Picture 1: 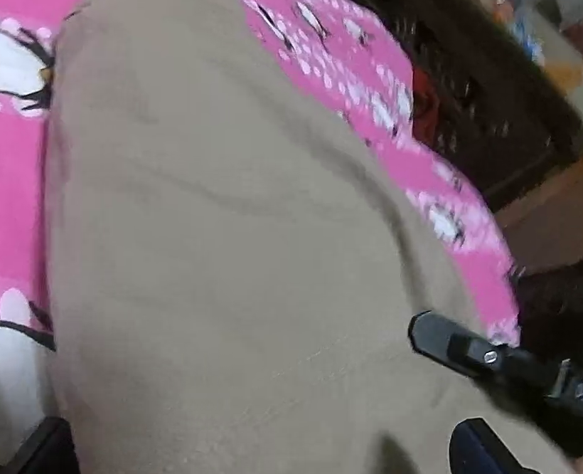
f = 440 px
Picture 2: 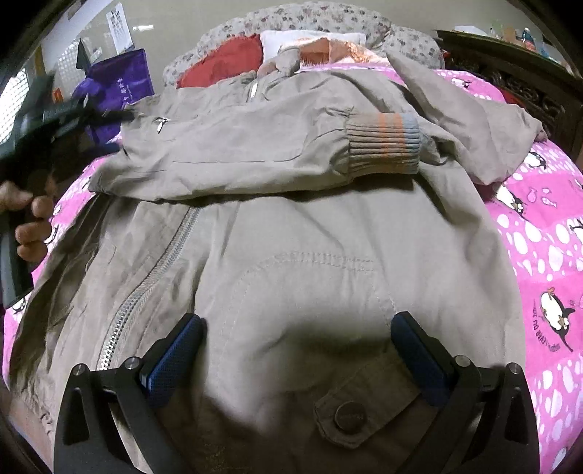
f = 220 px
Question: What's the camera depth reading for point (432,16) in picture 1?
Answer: About 35.5 inches.

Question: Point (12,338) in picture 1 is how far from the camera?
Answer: Maybe 3.8 inches.

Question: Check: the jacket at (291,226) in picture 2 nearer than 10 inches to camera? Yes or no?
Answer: Yes

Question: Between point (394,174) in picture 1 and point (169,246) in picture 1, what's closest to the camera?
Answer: It's point (169,246) in picture 1.

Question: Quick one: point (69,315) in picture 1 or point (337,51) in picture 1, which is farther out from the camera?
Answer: My answer is point (337,51) in picture 1.

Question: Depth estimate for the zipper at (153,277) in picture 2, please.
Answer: The depth is 4.7 inches.

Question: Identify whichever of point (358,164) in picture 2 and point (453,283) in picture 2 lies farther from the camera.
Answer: Probably point (358,164) in picture 2.

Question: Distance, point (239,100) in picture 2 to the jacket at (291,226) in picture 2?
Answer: My estimate is 9.2 inches.

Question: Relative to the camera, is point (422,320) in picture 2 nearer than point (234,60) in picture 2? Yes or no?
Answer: Yes

